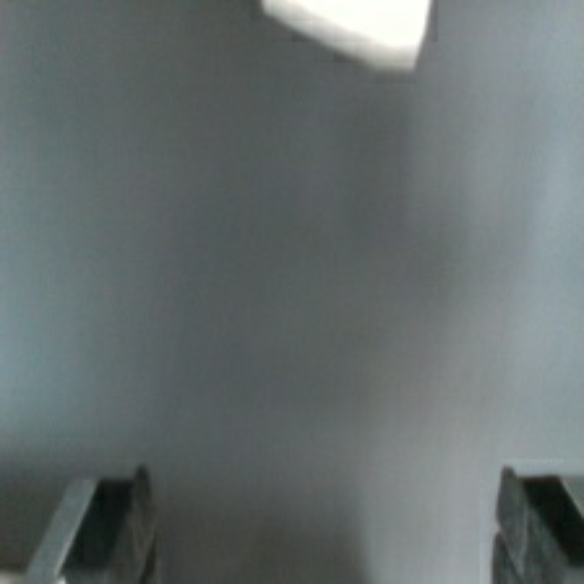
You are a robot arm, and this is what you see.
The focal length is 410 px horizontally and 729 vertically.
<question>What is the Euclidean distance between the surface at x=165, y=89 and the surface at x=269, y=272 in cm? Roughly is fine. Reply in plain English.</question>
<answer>My estimate is 4 cm.</answer>
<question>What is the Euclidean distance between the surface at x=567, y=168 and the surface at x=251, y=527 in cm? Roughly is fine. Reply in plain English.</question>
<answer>My estimate is 11 cm.</answer>
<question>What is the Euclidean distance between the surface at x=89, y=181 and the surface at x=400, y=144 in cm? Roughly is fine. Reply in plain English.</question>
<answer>My estimate is 8 cm.</answer>
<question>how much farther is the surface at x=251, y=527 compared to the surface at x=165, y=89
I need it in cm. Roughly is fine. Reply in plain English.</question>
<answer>2 cm more distance.</answer>
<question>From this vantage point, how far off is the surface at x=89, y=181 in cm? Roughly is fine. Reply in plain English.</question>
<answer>About 11 cm from the camera.</answer>
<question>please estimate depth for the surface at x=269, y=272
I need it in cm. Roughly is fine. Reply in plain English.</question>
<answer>It's 12 cm away.</answer>
